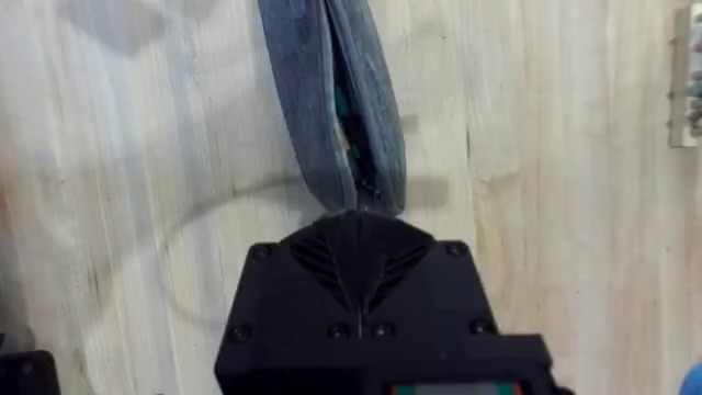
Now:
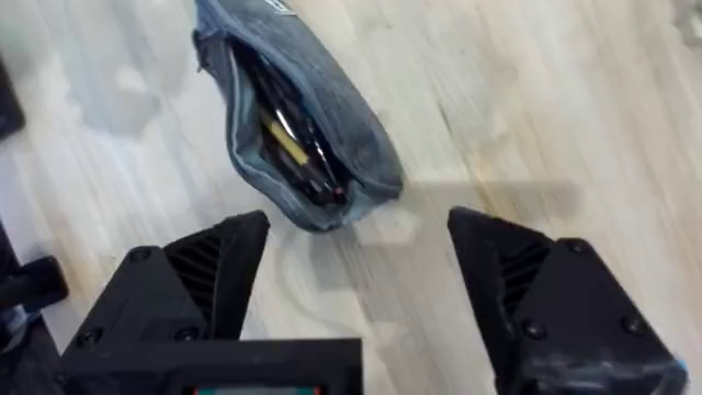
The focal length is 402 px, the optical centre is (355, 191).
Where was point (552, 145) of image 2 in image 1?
[548, 197]
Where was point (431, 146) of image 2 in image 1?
[447, 165]
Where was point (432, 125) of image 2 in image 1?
[454, 145]
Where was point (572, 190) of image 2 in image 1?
[552, 241]
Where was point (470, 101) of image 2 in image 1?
[494, 134]
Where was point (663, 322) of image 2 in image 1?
[585, 372]
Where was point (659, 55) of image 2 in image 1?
[649, 148]
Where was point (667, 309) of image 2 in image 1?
[591, 362]
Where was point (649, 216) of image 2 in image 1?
[602, 280]
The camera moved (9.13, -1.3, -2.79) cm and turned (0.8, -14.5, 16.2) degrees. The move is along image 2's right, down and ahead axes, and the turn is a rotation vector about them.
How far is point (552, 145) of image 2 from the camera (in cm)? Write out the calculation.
Match in image 1: (548, 197)
Lens distortion: small
With the camera's turn undone = (548, 197) rotated by (-0.8, 14.5, -16.2) degrees = (686, 124)
Shift in x = 686 − 552 = 134 px
Pixels from centre = 686 − 355 = 331 px
Depth = (focal length × move right − pixels from centre × move ahead) / shift = (402 × 9.13 − 331 × (-2.79)) / 134 = (3670.26 − (-923.49)) / 134 = 4593.75 / 134 = 34.3 cm
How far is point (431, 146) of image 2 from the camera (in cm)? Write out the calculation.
Match in image 1: (447, 165)
Lens distortion: small
With the camera's turn undone = (447, 165) rotated by (-0.8, 14.5, -16.2) degrees = (550, 126)
Shift in x = 550 − 431 = 119 px
Pixels from centre = 550 − 355 = 195 px
Depth = (focal length × move right − pixels from centre × move ahead) / shift = (402 × 9.13 − 195 × (-2.79)) / 119 = (3670.26 − (-544.05)) / 119 = 4214.31 / 119 = 35.4 cm
